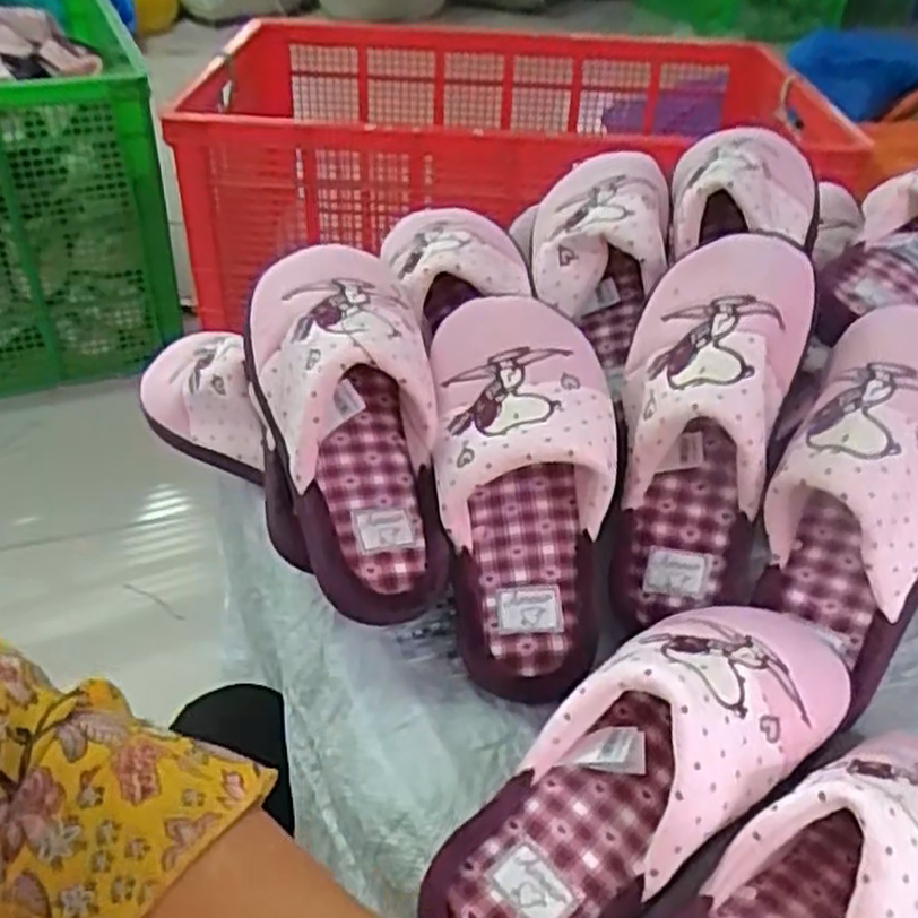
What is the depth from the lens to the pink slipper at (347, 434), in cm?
50.6
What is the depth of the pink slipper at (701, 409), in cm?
52.0
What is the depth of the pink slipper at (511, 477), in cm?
51.0
